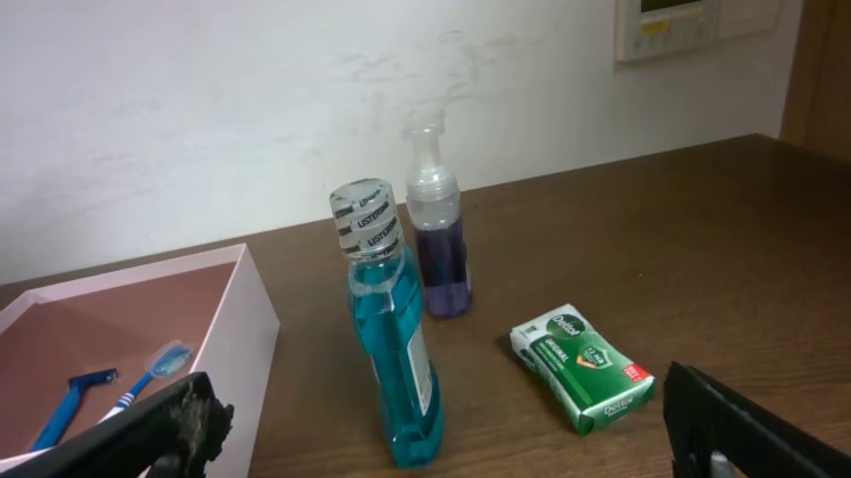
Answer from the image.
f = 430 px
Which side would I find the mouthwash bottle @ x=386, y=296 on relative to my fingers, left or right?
That's left.

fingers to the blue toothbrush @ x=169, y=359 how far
Close to 381 mm.

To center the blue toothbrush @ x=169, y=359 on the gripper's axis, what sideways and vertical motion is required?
The in-plane displacement from the gripper axis to the blue toothbrush @ x=169, y=359 amounts to 231 mm to the left and 191 mm down.

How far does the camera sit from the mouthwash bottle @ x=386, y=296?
Somewhere near 212 mm.

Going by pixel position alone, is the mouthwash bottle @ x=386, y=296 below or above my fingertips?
The mouthwash bottle @ x=386, y=296 appears above the fingertips in the picture.

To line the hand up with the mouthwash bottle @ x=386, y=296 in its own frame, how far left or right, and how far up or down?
Move 18 mm to the left and 43 mm down.

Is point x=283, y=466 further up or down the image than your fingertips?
Point x=283, y=466 is further down in the image.

